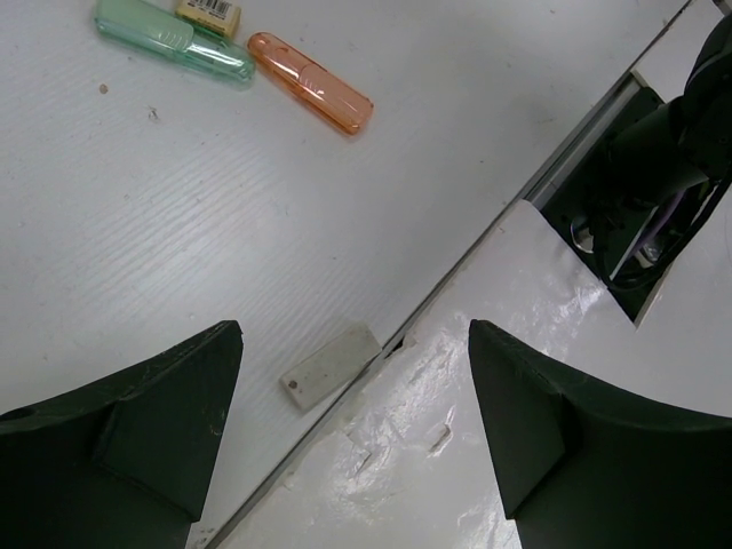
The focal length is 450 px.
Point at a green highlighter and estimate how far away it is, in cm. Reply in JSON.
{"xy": [170, 41], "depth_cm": 24.5}
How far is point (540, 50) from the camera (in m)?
0.370
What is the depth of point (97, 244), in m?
0.219
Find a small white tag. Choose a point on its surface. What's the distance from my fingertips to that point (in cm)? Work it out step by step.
Where the fingertips would meet: pixel (351, 329), depth ≈ 14.9 cm
Small white tag: pixel (329, 365), depth ≈ 23.7 cm
Forward = object depth - fingertip depth = 23.7 - 14.9 = 8.8 cm
Right of the fingertips ≈ -1.5 cm
Down from the fingertips ≈ 2.8 cm
Distance = √(forward² + right² + down²) = √(8.8² + (-1.5)² + 2.8²) = 9.4 cm
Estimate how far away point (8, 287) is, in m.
0.201
